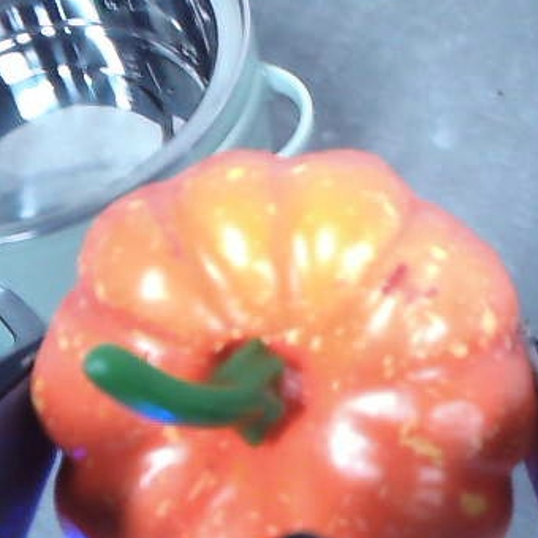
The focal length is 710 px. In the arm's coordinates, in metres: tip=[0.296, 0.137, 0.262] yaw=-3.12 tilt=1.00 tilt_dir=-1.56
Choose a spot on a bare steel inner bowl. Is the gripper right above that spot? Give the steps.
Bare steel inner bowl: pixel (8, 106)
Spot straight below the gripper: (288, 350)
Gap right in the picture ≈ -0.177 m
Gap up in the picture ≈ 0.270 m
Picture right, in the arm's axes = (cos(yaw), sin(yaw)) = (cos(-3.12), sin(-3.12)) = (-1.000, -0.022)
Picture up, in the arm's axes = (-sin(yaw), cos(yaw)) = (0.022, -1.000)
Move = gap right · picture right + gap up · picture up = -0.177 · (-1.000, -0.022) + 0.270 · (0.022, -1.000) = (0.183, -0.266) m
New position = tip + move = (0.296, 0.137) + (0.183, -0.266) = (0.479, -0.129) m
Length of the move = √(0.183² + (-0.266)²) = 0.323 m
Lined up (within 0.02 m)? 0.323 ≥ 0.02, so no
